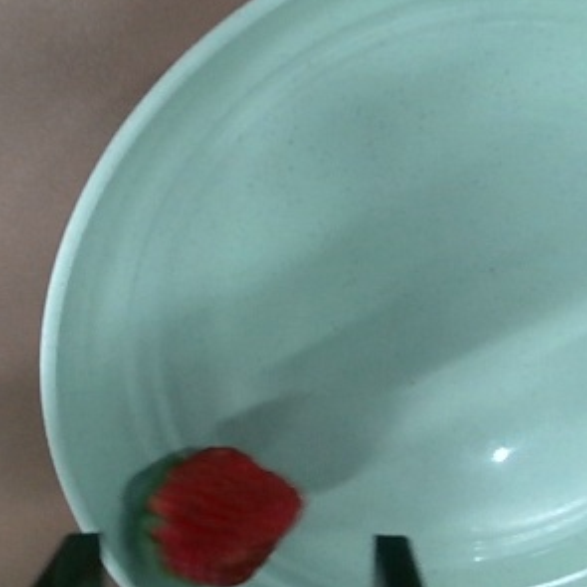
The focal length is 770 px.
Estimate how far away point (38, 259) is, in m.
0.17
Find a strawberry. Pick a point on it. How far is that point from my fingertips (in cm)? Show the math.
Where the fingertips would meet: pixel (236, 572), depth ≈ 16.4 cm
Strawberry: pixel (219, 516), depth ≈ 17.2 cm
Ahead = object depth − fingertip depth = 17.2 − 16.4 = 0.8 cm
Right of the fingertips ≈ -0.4 cm
Down from the fingertips ≈ -1.0 cm
Distance = √(ahead² + right² + down²) = √(0.8² + (-0.4)² + (-1.0)²) = 1.3 cm
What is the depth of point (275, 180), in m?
0.16
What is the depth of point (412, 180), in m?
0.17
